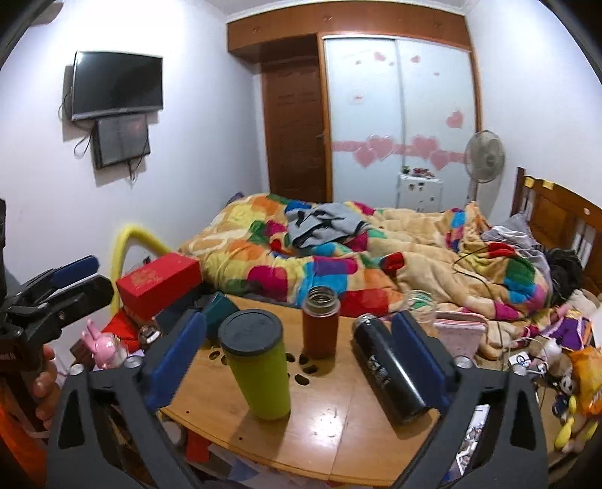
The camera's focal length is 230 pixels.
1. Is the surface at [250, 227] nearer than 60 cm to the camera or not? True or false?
false
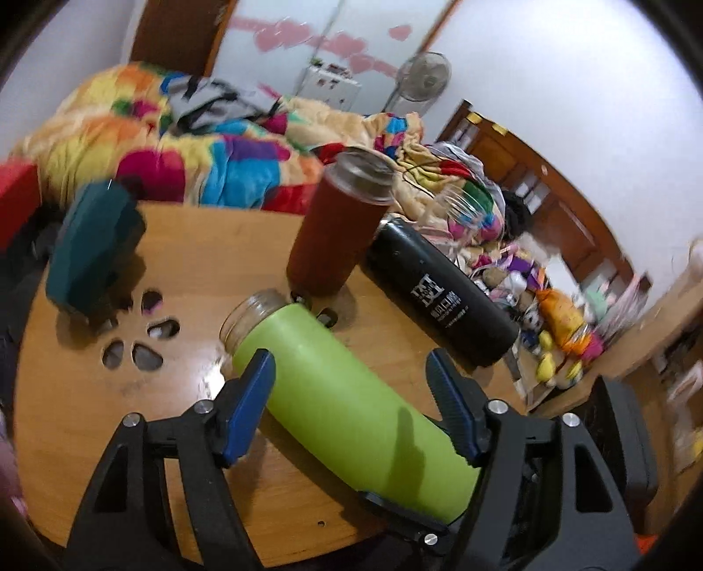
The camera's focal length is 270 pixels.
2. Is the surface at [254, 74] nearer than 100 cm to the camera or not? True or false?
false
